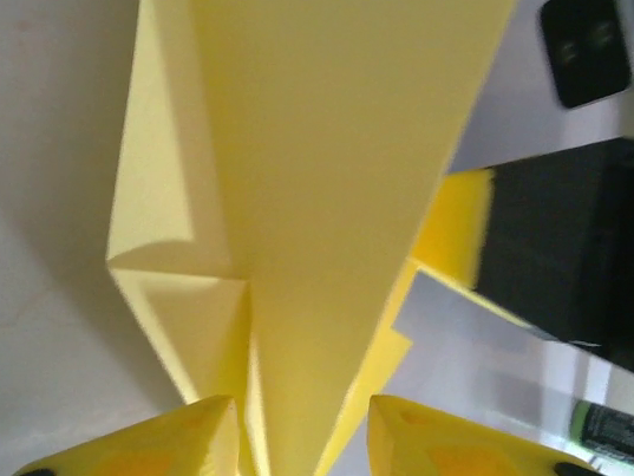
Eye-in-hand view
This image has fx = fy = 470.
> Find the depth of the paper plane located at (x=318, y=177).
The depth of the paper plane located at (x=318, y=177) is 0.102 meters.
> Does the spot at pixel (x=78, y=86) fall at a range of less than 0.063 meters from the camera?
Nope
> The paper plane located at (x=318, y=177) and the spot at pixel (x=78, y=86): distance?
The 3D distance between the paper plane located at (x=318, y=177) and the spot at pixel (x=78, y=86) comes to 0.054 meters.
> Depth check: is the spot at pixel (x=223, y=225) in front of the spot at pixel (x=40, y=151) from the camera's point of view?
Nope
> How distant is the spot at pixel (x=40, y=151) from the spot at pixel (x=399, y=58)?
Going straight from the spot at pixel (x=399, y=58) to the spot at pixel (x=40, y=151) covers 0.074 meters.
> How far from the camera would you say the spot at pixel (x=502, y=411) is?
From where the picture was taken, the spot at pixel (x=502, y=411) is about 0.318 meters away.
